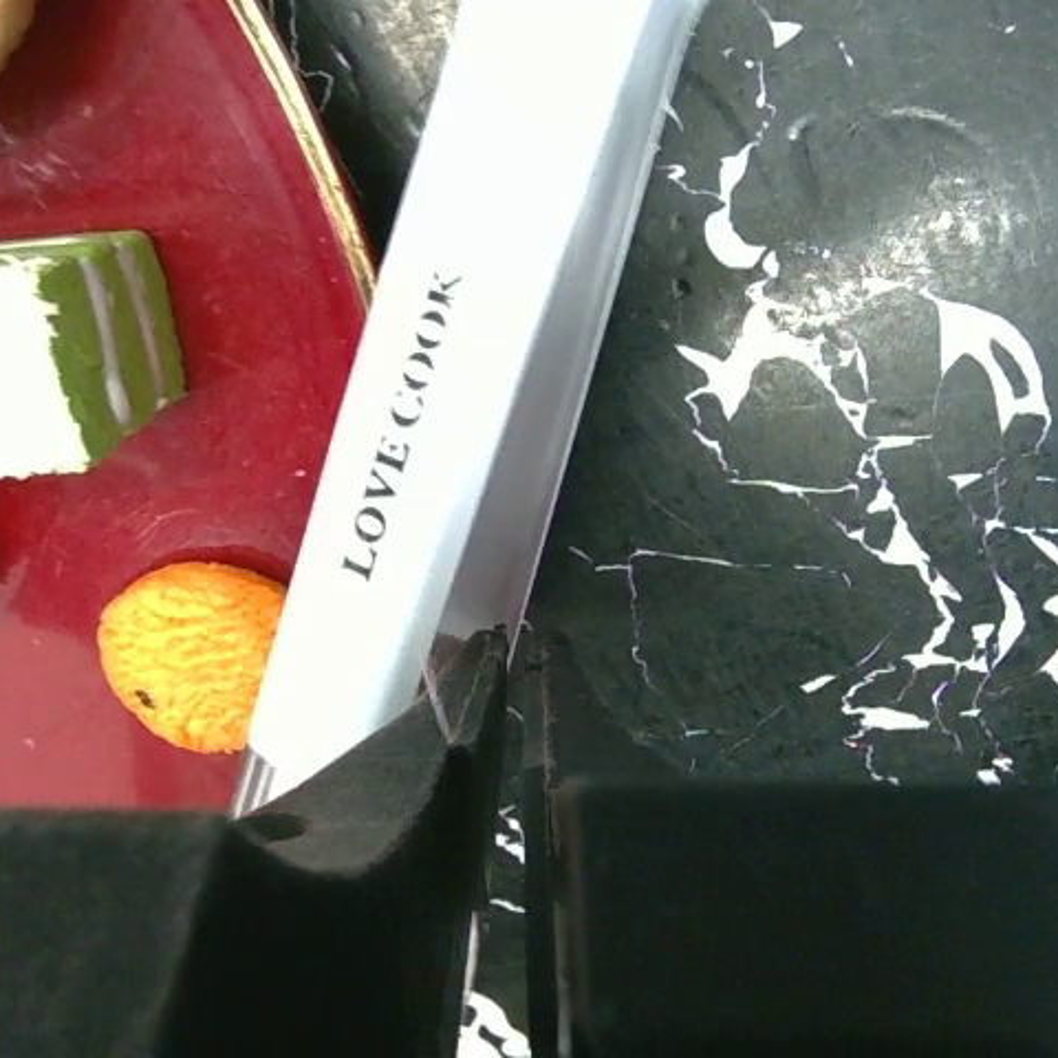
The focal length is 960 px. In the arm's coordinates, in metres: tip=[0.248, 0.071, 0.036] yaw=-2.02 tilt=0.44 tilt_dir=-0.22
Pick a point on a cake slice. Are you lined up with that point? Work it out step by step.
Cake slice: at (5, 342)
Spot straight below the gripper: (526, 594)
Offset right in the picture ≈ -0.059 m
Offset up in the picture ≈ 0.051 m
Picture right, in the arm's axes = (cos(yaw), sin(yaw)) = (cos(-2.02), sin(-2.02)) = (-0.434, -0.901)
Picture up, in the arm's axes = (-sin(yaw), cos(yaw)) = (0.901, -0.434)
Move = offset right × picture right + offset up × picture up = -0.059 × (-0.434, -0.901) + 0.051 × (0.901, -0.434) = (0.072, 0.031) m
New position = tip + move = (0.248, 0.071) + (0.072, 0.031) = (0.320, 0.102) m
Distance to move = √(0.072² + 0.031²) = 0.078 m
Lined up (within 0.02 m)? 0.078 ≥ 0.02, so no
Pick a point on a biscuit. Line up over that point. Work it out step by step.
Biscuit: at (186, 627)
Spot straight below the gripper: (526, 594)
Offset right in the picture ≈ -0.061 m
Offset up in the picture ≈ -0.007 m
Picture right, in the arm's axes = (cos(yaw), sin(yaw)) = (cos(-2.02), sin(-2.02)) = (-0.434, -0.901)
Picture up, in the arm's axes = (-sin(yaw), cos(yaw)) = (0.901, -0.434)
Move = offset right × picture right + offset up × picture up = -0.061 × (-0.434, -0.901) + (-0.007) × (0.901, -0.434) = (0.020, 0.058) m
New position = tip + move = (0.248, 0.071) + (0.020, 0.058) = (0.268, 0.129) m
Distance to move = √(0.020² + 0.058²) = 0.061 m
Already lined up (within 0.02 m)? 0.061 ≥ 0.02, so no
